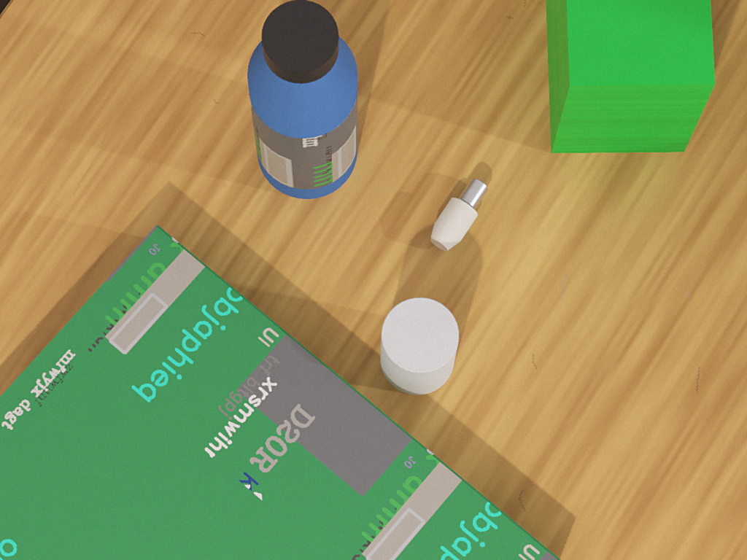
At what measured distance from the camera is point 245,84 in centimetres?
100.8

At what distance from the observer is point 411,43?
3.327ft

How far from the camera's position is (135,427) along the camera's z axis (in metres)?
0.939

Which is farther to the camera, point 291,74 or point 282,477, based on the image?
point 282,477

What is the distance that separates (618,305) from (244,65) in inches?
7.93

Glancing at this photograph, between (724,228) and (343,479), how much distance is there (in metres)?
0.208

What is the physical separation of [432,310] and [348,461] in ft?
0.240

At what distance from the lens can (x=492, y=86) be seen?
3.310 ft

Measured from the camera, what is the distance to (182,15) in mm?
1017

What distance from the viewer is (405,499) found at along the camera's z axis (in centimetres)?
93.2

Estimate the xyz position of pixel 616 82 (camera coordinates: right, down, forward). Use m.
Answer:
(0.100, -0.081, 0.916)

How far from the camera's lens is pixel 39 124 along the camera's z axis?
3.289 ft

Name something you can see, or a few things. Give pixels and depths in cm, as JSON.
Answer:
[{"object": "plug", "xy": [458, 216], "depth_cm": 97.8}]

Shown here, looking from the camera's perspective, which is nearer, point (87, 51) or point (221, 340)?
point (221, 340)

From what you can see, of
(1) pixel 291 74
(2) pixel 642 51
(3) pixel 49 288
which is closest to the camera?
(1) pixel 291 74

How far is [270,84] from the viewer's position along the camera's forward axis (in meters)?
0.884

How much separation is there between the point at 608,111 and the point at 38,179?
0.840ft

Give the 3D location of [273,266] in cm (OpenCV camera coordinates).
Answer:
(-4.4, -0.6, 98.6)
